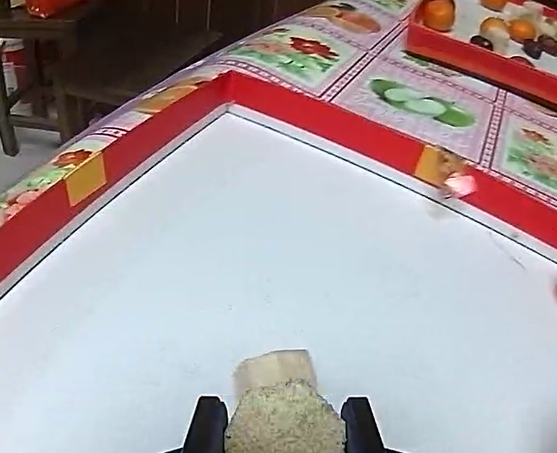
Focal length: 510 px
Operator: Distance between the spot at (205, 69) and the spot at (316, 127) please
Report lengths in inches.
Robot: Around 4.3 inches.
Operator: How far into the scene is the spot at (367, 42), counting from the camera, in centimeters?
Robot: Around 42.8 centimeters.
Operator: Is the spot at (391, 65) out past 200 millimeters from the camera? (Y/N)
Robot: Y.
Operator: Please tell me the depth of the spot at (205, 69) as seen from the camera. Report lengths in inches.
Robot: Around 13.5 inches.
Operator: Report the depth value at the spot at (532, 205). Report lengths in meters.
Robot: Around 0.241 meters.
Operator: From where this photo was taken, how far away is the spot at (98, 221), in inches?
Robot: Around 8.5 inches.
